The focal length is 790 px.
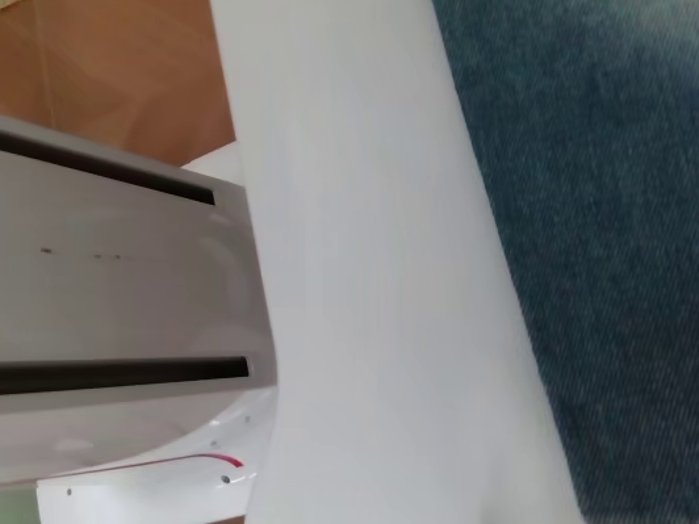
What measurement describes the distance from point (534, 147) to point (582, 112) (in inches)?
0.58

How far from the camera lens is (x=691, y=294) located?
0.618 feet

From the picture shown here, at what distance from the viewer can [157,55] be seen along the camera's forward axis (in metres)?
1.285

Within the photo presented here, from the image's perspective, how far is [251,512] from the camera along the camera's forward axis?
0.241 m

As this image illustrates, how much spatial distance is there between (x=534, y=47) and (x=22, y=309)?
0.365 metres

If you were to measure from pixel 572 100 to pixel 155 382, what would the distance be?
0.424 meters

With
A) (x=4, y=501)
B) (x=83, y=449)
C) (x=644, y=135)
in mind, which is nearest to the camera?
(x=644, y=135)

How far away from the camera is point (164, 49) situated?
50.35 inches

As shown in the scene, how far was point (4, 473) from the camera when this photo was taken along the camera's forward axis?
23.62 inches

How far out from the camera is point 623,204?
19.7cm

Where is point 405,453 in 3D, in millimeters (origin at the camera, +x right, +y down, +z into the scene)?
(15, 53, 219)

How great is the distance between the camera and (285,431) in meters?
0.238

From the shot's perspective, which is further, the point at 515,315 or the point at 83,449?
the point at 83,449

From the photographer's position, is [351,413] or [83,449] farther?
[83,449]

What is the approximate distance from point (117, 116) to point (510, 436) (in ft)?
4.005

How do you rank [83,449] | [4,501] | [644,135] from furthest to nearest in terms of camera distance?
[4,501], [83,449], [644,135]

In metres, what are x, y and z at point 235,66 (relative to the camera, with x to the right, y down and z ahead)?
(-0.037, -0.063, 0.258)

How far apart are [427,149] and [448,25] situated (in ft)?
0.112

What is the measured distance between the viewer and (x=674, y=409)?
187mm

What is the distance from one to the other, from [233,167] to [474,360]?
69.3cm

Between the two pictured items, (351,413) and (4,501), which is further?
(4,501)

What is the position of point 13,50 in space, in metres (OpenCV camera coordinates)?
(-0.606, -0.382, 1.452)

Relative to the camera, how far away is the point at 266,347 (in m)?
0.685
